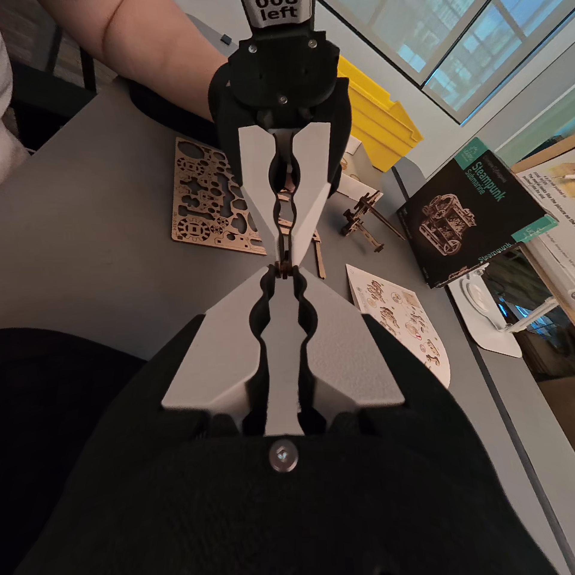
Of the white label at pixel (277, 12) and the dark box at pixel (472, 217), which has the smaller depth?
white label

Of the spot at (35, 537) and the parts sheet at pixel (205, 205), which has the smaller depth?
spot at (35, 537)

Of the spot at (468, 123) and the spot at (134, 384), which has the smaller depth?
spot at (134, 384)

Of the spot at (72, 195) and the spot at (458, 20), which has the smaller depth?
spot at (72, 195)

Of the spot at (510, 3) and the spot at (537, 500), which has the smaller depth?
spot at (537, 500)

